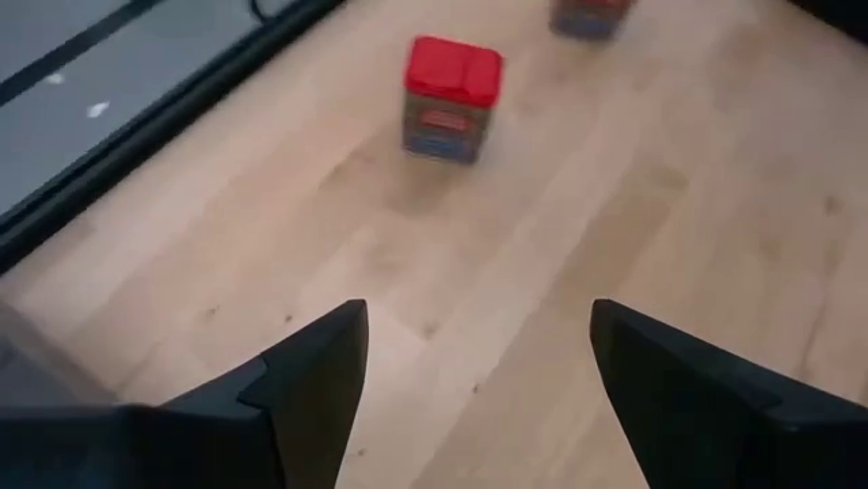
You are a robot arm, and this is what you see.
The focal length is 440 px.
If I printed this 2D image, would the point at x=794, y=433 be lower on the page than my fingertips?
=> yes
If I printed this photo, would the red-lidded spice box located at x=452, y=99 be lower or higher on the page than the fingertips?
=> higher
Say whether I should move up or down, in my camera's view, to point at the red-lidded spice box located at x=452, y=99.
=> up
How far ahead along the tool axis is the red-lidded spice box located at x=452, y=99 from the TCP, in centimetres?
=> around 20.7 cm
